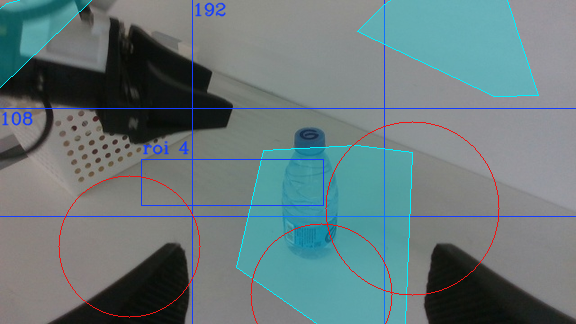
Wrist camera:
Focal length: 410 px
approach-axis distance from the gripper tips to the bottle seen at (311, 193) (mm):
298
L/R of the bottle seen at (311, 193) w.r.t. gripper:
right
